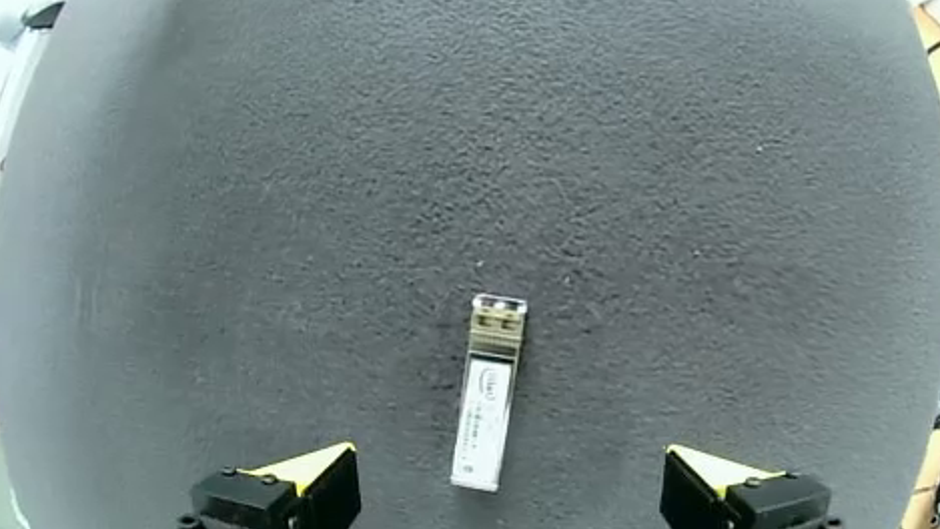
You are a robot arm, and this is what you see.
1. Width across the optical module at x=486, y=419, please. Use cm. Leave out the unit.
1.4
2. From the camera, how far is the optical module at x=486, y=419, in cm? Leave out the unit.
11.1
